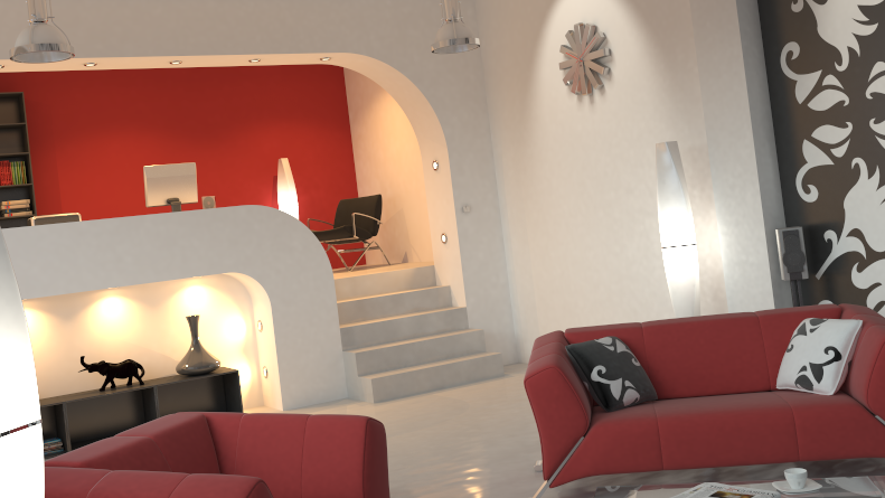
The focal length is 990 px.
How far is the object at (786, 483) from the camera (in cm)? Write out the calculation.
Endpoints: (772, 483), (822, 486)
True size ~ 18.2 cm
Size in the image = sqrt((822 - 772)**2 + (486 - 483)**2) = 50 px
Depth = focal length * true size / size in the image = 990 * 18.2 / 50 = 360.4 cm
